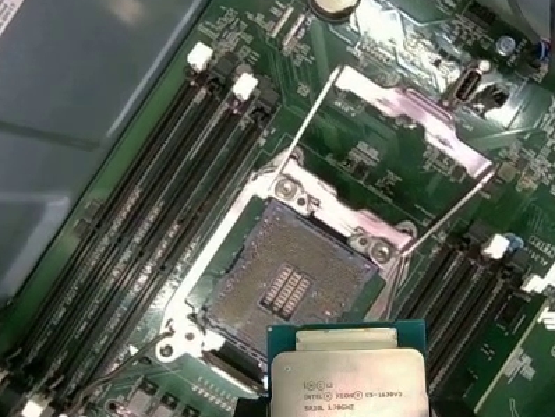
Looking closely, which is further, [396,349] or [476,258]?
[476,258]

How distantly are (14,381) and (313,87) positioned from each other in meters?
0.17

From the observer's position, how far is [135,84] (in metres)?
0.22

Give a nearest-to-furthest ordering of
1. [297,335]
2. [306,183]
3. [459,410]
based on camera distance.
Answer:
[459,410] → [297,335] → [306,183]

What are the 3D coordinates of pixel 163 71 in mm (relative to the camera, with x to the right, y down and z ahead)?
(-46, -55, 226)

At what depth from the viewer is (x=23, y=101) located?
0.15m

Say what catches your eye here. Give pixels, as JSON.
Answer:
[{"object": "cpu cover", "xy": [420, 113]}]

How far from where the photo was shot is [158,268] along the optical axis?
0.751 ft

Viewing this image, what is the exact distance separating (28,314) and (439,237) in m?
0.17

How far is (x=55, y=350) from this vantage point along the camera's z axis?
0.23m

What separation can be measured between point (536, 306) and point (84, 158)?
7.10 inches

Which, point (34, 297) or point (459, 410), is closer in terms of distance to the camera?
point (459, 410)

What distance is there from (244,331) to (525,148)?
0.14 meters

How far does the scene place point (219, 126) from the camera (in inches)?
8.79

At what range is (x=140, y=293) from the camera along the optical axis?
229mm

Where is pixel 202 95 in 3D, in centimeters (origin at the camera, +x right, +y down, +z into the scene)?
(-2.9, -4.5, 22.2)

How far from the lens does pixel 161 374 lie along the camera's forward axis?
0.759 feet

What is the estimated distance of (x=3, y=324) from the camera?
0.23m
